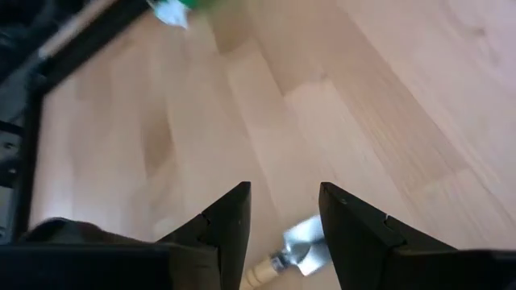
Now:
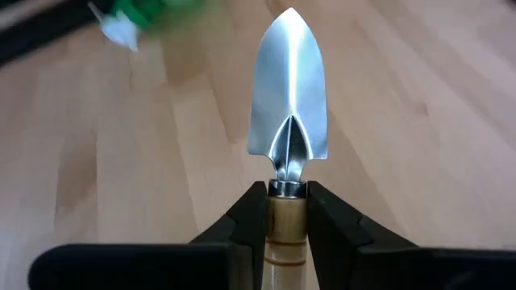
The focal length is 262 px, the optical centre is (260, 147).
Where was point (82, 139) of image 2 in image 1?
[156, 111]
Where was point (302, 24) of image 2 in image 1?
out of view
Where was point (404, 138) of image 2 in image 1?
[457, 66]
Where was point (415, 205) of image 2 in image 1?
[470, 129]
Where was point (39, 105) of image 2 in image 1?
[117, 88]
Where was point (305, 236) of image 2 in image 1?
on the gripper
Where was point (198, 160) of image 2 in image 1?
[255, 115]
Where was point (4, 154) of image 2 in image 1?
[100, 131]
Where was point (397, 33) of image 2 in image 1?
out of view
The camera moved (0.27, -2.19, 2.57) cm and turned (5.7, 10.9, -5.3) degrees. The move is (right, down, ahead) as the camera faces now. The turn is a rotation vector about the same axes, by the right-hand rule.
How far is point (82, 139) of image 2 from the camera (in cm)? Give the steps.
Same point in image 1: (156, 111)
Lens distortion: small
Without the rotation = (156, 111) rotated by (-5.7, -10.9, 5.3) degrees = (97, 122)
Shift in y = 122 - 139 = -17 px
Pixels from centre = 122 - 147 = -25 px
Depth = (focal length × move down - pixels from centre × move ahead) / shift = (262 × (-2.19) - (-25) × 2.57) / (-17) = (-573.78 - (-64.25)) / (-17) = -509.53 / (-17) = 30.0 cm
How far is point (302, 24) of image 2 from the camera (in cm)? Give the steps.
Same point in image 1: out of view, so can't triangulate
Depth by eye ≈ 10.8 cm
